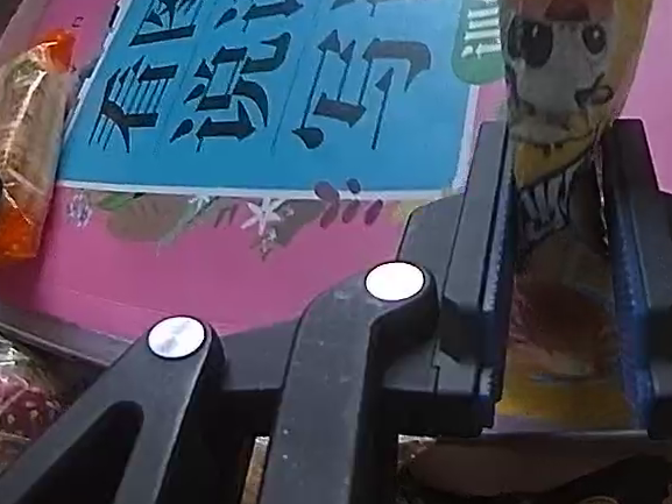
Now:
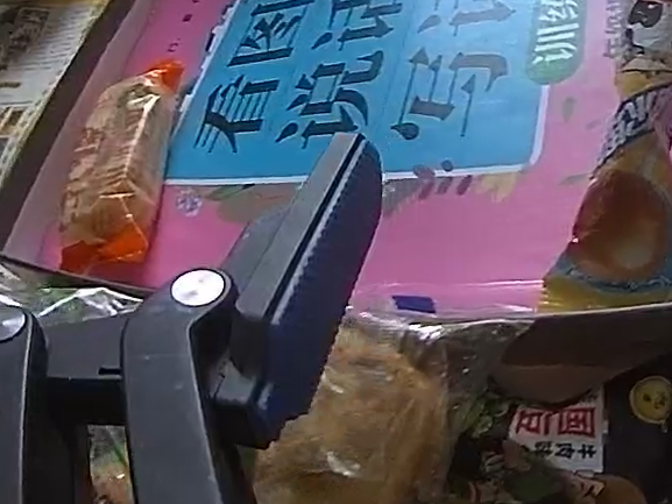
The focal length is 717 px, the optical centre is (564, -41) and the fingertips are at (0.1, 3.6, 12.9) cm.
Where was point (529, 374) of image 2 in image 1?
[457, 462]
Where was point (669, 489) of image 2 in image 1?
out of view
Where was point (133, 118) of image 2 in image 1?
[17, 97]
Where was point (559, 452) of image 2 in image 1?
out of view
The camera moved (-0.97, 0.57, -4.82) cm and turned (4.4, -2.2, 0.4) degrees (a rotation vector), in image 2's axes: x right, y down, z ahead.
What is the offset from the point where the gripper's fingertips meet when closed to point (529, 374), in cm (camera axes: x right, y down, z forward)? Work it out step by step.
In image 1: (457, 462)
Lens distortion: too large to triangulate
Depth by eye ~ 14.6 cm
Right of the camera ~ -0.8 cm
Down from the camera ~ 9.6 cm
Offset = (right, down, depth) - fingertips = (-0.8, 9.6, 14.6) - (0.1, 3.6, 12.9) = (-0.9, 6.0, 1.7) cm
If I closed now, would that point be between the fingertips? no
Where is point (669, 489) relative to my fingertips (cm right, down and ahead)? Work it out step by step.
In image 1: out of view, so can't triangulate
Depth by eye ~ 11.4 cm
Right of the camera ~ 2.1 cm
Down from the camera ~ 10.7 cm
Offset = (right, down, depth) - fingertips = (2.1, 10.7, 11.4) - (0.1, 3.6, 12.9) = (2.0, 7.1, -1.5) cm
If I closed now, would that point be between the fingertips? no
